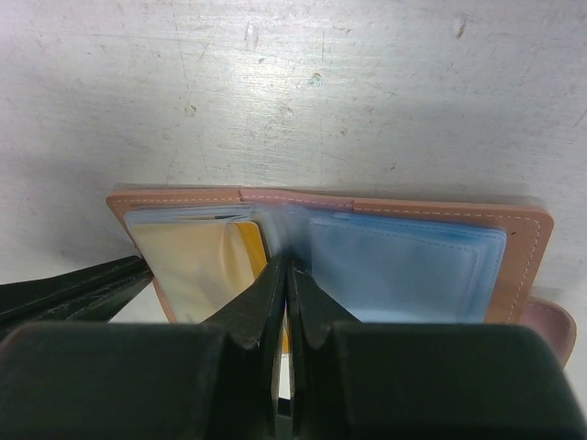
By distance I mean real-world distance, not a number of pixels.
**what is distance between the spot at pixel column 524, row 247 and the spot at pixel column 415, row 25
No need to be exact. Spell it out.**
seventy-nine millimetres

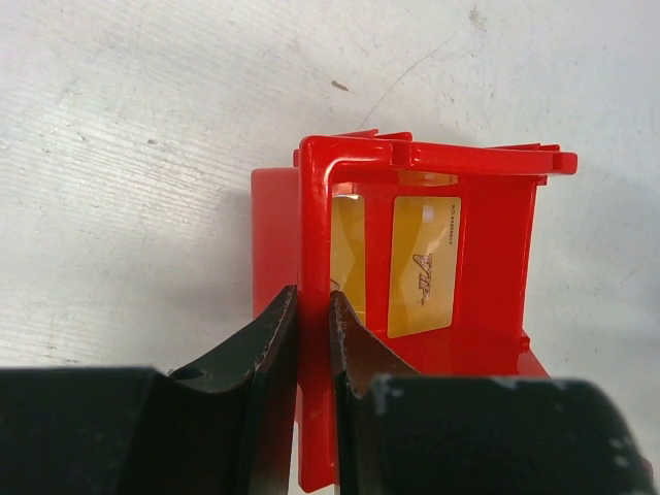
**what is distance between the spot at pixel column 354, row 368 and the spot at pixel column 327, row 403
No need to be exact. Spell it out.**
sixty-eight millimetres

